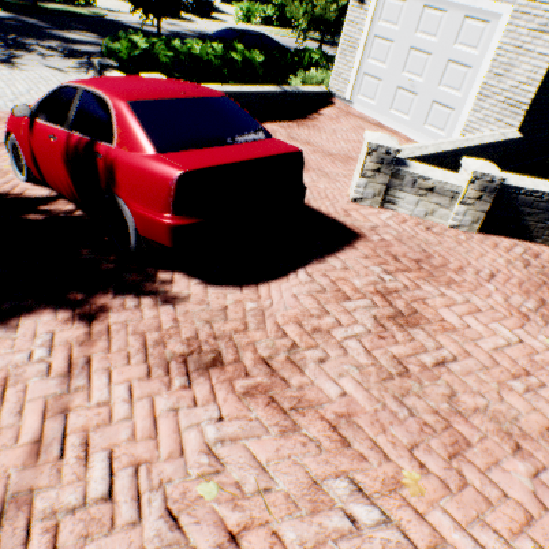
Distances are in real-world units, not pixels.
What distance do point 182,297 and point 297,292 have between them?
1059mm

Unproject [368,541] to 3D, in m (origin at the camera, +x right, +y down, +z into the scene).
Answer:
(0.52, 1.46, 2.56)

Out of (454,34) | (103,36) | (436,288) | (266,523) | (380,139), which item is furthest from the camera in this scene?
(103,36)

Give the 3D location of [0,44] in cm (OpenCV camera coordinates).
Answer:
(-927, -784, 1445)

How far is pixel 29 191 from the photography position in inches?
236

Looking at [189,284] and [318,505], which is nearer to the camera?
[318,505]

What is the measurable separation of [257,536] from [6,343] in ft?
7.78

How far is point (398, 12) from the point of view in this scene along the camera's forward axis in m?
9.75

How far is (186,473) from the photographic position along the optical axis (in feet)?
8.81

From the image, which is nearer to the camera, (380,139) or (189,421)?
(189,421)

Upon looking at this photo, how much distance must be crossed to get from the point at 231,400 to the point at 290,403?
1.36 ft

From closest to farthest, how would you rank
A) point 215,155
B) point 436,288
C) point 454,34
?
point 215,155, point 436,288, point 454,34

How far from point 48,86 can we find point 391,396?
12.8m

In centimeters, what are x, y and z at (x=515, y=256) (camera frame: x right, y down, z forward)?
(312, -25, 553)

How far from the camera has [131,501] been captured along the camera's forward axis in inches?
100

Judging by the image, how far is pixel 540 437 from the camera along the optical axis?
131 inches

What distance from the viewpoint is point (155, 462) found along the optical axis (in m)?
2.73

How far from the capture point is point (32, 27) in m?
17.2

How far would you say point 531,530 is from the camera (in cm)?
277

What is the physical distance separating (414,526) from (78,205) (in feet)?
16.7

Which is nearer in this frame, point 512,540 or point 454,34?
point 512,540

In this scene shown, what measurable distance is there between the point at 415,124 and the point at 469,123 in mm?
1375

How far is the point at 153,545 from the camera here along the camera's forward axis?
2.38 m
